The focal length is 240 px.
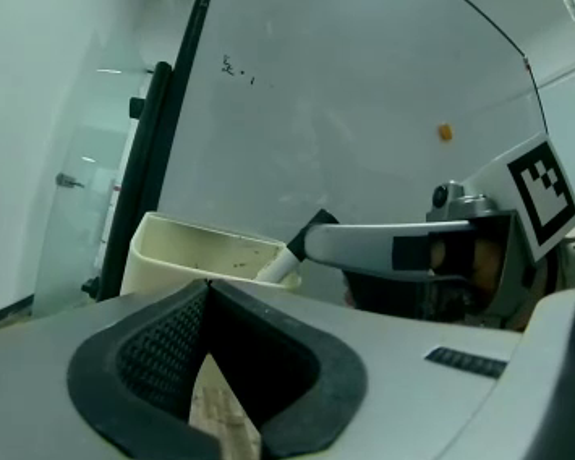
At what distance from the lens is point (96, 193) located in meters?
1.589

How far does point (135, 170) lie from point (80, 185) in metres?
1.772

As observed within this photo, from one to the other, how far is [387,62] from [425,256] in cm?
36.5

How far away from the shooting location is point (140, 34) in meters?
1.626

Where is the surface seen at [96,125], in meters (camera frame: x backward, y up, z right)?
(-1.378, 0.763, -1.465)

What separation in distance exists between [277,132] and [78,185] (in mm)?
1823

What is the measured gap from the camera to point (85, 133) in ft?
4.173

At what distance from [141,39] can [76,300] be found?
2.596 m

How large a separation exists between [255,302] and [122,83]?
2448 mm

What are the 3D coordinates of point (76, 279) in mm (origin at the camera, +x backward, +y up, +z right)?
(-1499, -505, -1580)

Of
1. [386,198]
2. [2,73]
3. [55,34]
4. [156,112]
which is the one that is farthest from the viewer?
[55,34]

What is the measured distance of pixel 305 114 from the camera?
29.5 cm

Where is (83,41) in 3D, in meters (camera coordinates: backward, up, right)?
(-0.959, 1.299, -1.386)

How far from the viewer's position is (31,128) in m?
0.815

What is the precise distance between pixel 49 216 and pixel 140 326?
190.2 cm

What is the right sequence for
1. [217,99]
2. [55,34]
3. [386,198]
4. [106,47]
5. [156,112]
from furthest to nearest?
[106,47], [55,34], [386,198], [217,99], [156,112]

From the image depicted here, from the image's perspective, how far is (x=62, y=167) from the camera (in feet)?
3.843

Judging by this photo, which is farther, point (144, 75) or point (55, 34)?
point (144, 75)

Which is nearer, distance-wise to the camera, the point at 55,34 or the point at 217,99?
the point at 217,99

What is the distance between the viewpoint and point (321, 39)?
302 mm

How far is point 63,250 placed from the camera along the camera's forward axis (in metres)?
1.292

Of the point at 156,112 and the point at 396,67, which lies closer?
the point at 156,112

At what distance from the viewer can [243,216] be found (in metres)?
0.272
